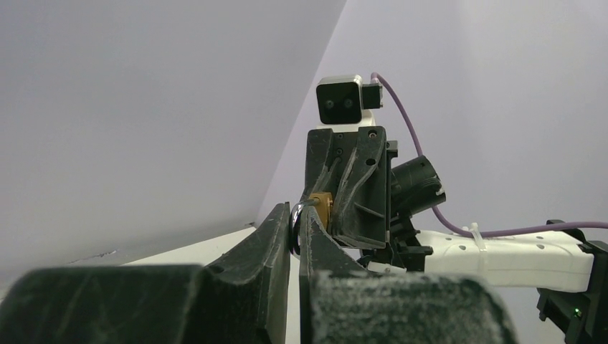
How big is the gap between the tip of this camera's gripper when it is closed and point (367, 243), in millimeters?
92

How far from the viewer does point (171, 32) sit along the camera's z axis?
533 millimetres

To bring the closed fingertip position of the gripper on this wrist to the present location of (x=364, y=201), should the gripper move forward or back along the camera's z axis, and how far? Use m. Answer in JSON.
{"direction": "forward", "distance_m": 0.089}

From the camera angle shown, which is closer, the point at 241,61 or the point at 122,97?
the point at 122,97

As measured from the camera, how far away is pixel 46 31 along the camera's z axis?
1.316 ft

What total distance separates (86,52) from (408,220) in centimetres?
49.9

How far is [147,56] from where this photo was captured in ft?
1.704

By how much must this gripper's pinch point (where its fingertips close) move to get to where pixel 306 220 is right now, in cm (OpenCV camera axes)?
(0.4, 0.0, -3.1)

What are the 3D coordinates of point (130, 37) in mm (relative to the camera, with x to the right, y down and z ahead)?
(-280, -217, 484)

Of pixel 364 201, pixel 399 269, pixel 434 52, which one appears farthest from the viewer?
pixel 434 52

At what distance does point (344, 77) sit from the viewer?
294 mm

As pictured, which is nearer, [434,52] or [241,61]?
[241,61]

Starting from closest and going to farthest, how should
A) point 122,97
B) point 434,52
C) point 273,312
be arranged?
point 273,312 → point 122,97 → point 434,52

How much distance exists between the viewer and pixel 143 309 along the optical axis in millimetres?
31

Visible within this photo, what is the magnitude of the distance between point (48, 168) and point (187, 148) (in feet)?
0.831

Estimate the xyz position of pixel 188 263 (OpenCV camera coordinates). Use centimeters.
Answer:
(-27.2, 19.9, 70.3)

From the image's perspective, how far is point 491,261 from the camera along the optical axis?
332 millimetres

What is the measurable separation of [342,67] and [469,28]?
33.3 centimetres

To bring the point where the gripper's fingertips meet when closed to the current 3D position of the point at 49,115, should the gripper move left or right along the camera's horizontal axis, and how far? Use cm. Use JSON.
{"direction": "left", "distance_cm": 37.1}

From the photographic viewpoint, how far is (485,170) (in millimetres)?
742

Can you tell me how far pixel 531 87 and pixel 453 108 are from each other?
16.5cm

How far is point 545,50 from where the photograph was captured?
68.1 centimetres

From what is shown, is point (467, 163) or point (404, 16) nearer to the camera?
point (467, 163)

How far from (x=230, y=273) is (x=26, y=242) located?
62.7 cm

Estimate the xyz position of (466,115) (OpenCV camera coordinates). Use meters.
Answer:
(0.387, -0.146, 0.756)

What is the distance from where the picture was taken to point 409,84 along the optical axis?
815 millimetres

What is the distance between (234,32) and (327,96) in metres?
0.443
